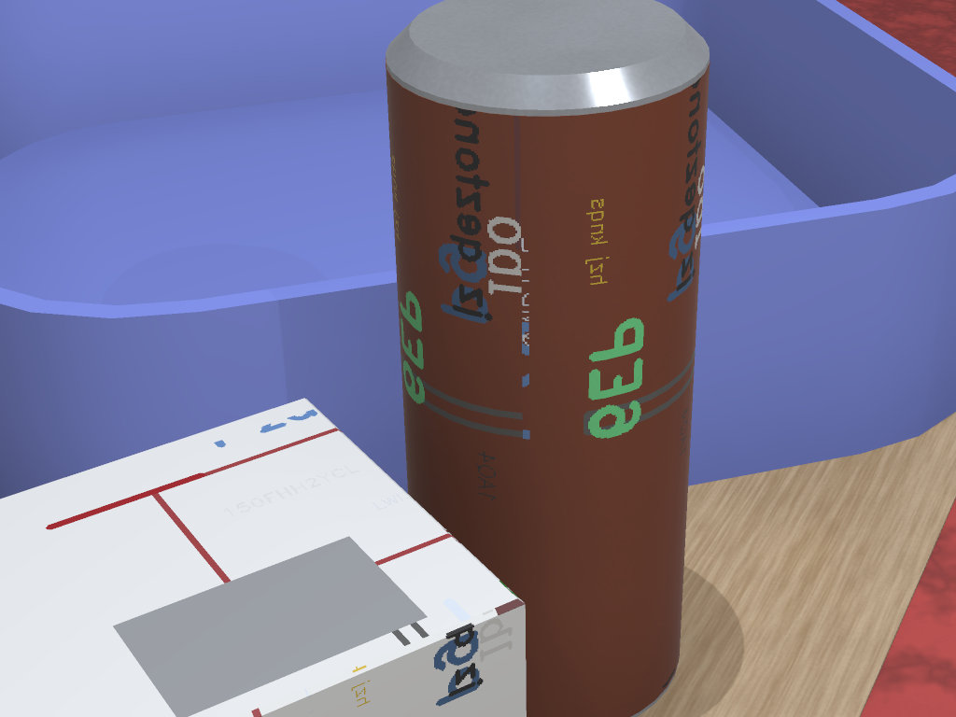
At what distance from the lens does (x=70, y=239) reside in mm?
504

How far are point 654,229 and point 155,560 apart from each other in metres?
0.093

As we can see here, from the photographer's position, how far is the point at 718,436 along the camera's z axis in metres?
0.383

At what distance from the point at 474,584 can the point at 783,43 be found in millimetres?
326

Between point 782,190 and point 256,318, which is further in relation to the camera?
point 782,190

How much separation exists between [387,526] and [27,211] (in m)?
0.310

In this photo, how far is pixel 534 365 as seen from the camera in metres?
0.269

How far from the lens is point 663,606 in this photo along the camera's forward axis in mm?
307

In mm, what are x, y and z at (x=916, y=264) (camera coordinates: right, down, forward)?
(101, -22, 377)

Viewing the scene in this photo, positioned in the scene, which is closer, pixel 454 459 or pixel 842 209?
pixel 454 459

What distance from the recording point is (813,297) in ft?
1.218

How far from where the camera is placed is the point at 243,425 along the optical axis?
0.277 metres

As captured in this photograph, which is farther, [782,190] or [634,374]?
[782,190]

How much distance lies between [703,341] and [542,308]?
0.113 meters

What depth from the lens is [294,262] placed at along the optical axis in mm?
487

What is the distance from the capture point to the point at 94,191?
1.755 feet

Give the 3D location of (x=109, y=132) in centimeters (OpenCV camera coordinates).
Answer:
(-13.0, -8.0, 57.9)
